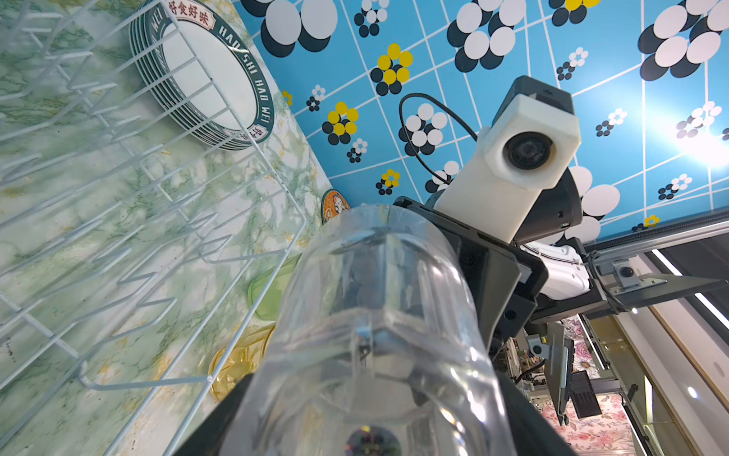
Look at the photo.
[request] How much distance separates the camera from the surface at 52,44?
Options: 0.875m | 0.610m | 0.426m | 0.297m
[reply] 0.297m
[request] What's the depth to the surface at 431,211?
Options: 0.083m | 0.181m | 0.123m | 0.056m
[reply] 0.181m
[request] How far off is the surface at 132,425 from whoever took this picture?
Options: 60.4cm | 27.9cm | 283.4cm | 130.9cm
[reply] 27.9cm
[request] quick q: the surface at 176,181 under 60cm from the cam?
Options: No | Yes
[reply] Yes
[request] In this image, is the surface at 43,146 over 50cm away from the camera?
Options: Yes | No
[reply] No
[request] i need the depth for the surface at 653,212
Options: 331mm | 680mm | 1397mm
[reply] 680mm
